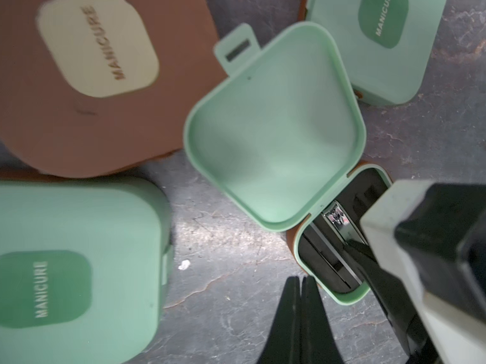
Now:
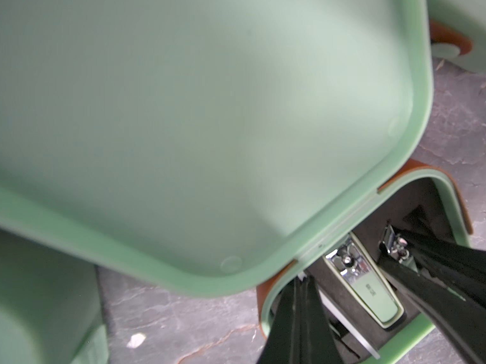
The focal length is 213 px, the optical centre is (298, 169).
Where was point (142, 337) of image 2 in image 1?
[188, 263]
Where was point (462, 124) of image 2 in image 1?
[374, 133]
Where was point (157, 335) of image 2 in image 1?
[197, 262]
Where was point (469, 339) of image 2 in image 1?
moved
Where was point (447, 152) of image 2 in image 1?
[368, 150]
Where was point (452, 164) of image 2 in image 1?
[372, 158]
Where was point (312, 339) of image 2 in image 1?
on the gripper
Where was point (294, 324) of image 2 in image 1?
on the gripper
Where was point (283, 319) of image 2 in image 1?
on the gripper
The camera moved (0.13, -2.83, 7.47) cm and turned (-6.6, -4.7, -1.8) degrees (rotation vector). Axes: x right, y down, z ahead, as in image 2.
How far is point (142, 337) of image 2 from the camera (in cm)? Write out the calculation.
Same point in image 1: (188, 263)
Lens distortion: small, but non-square pixels can throw off triangulation
Depth ≈ 9.8 cm
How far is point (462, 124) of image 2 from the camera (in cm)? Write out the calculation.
Same point in image 1: (374, 133)
Lens distortion: small
With the camera's turn undone = (374, 133) rotated by (6.6, 4.7, 1.8) degrees = (398, 108)
Shift in x = 398 - 462 = -64 px
Pixels from centre = 398 - 298 = 100 px
Depth = (focal length · move right - pixels from centre · move ahead) / shift = (213 · 0.13 - 100 · 7.47) / (-64) = (27.69 - 747) / (-64) = -719.31 / (-64) = 11.2 cm
